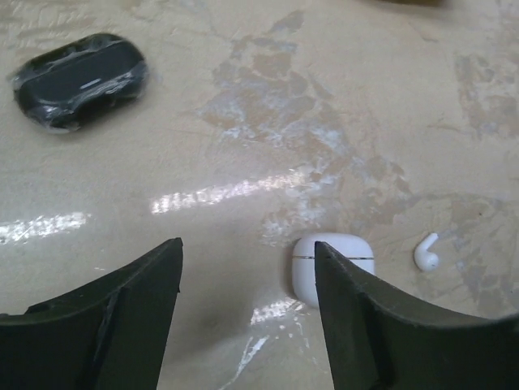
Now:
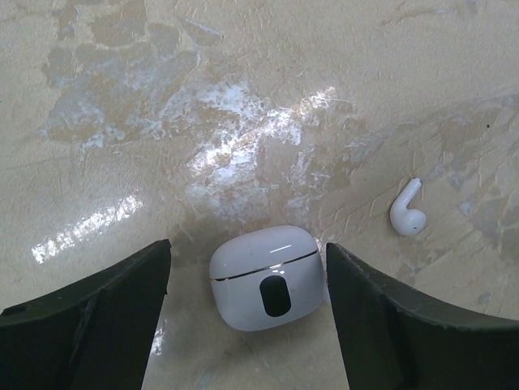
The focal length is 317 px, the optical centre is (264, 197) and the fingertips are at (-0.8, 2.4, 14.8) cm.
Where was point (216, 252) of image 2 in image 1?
[300, 238]
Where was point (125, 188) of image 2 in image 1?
[244, 173]
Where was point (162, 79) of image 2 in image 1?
[290, 108]
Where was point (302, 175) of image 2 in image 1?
[364, 206]
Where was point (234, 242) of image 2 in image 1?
[316, 236]
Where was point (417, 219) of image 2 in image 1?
[434, 260]
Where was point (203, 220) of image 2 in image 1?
[291, 216]
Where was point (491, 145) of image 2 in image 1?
[480, 228]
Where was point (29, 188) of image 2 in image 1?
[175, 148]
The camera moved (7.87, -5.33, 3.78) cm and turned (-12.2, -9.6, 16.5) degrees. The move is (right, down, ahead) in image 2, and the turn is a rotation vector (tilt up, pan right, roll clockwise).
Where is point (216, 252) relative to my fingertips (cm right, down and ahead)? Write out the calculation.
In image 1: (300, 238)
Lens distortion: small
Without the rotation = (300, 238) rotated by (12.2, 9.6, -16.5) degrees = (356, 151)
Disparity in x = 356 - 216 = 140 px
Pixels from centre = 356 - 264 = 92 px
Depth = (focal length * move right - pixels from centre * move ahead) / disparity = (317 * 7.87 - 92 * 3.78) / 140 = (2494.79 - 347.76) / 140 = 2147.03 / 140 = 15.3 cm
Right of the camera = (x - centre x) * depth / focal length = (216 - 264) * 15.3 / 317 = -2.3 cm
Down from the camera = (y - centre y) * depth / focal length = (252 - 197) * 15.3 / 317 = 2.7 cm
From the fingertips = (right, down, depth) - fingertips = (-2.3, 2.7, 15.3) - (-0.8, 2.4, 14.8) = (-1.5, 0.3, 0.5) cm
Is that point where the fingertips would close? yes
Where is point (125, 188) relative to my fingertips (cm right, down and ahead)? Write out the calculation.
In image 1: (244, 173)
Lens distortion: small
Without the rotation = (244, 173) rotated by (12.2, 9.6, -16.5) degrees = (281, 103)
Disparity in x = 281 - 125 = 156 px
Pixels from centre = 281 - 264 = 17 px
Depth = (focal length * move right - pixels from centre * move ahead) / disparity = (317 * 7.87 - 17 * 3.78) / 156 = (2494.79 - 64.26) / 156 = 2430.53 / 156 = 15.6 cm
Right of the camera = (x - centre x) * depth / focal length = (125 - 264) * 15.6 / 317 = -6.8 cm
Down from the camera = (y - centre y) * depth / focal length = (188 - 197) * 15.6 / 317 = -0.4 cm
From the fingertips = (right, down, depth) - fingertips = (-6.8, -0.4, 15.6) - (-0.8, 2.4, 14.8) = (-6.0, -2.8, 0.8) cm
Is that point where the fingertips would close? no
